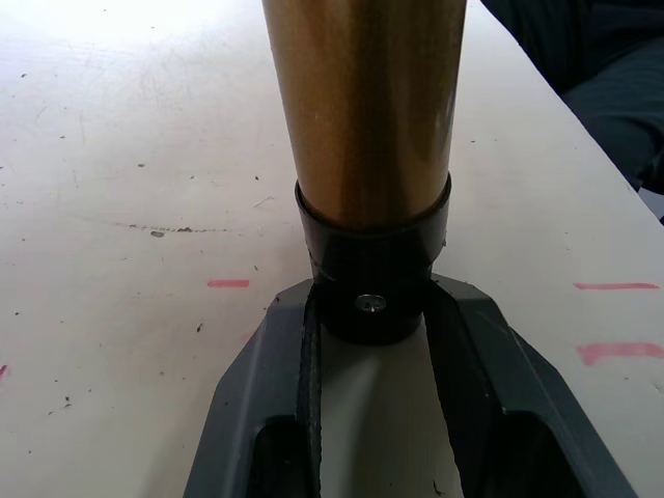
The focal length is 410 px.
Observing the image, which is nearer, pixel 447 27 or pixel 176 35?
pixel 447 27

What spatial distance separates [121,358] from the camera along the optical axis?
9.6cm

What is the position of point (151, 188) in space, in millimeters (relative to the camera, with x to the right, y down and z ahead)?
(-61, -20, 137)

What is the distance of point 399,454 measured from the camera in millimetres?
83

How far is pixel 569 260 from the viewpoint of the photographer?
0.121 meters

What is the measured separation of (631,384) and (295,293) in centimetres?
8.1

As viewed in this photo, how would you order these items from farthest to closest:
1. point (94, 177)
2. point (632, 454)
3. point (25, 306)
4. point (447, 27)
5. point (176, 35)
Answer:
point (176, 35), point (94, 177), point (25, 306), point (632, 454), point (447, 27)

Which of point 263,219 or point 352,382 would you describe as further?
point 263,219

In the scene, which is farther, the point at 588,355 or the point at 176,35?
the point at 176,35

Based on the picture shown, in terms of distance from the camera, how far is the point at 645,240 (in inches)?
5.02

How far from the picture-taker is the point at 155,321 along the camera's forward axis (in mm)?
103

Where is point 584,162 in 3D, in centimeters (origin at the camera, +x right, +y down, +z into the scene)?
(9.7, -3.3, 15.7)

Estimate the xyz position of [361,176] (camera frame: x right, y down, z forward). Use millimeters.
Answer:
(4, -11, 65)

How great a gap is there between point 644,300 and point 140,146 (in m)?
0.173

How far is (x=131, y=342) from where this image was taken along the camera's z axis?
9.8 centimetres

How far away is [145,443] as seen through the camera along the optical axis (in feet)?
0.272

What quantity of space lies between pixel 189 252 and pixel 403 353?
0.216ft

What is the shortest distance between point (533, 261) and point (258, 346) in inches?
3.46

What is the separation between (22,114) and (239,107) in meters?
0.092

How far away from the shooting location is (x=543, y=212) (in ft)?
0.446

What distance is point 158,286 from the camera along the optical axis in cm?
11.0

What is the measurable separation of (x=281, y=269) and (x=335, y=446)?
0.049m

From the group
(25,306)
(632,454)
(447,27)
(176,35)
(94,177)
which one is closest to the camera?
(447,27)
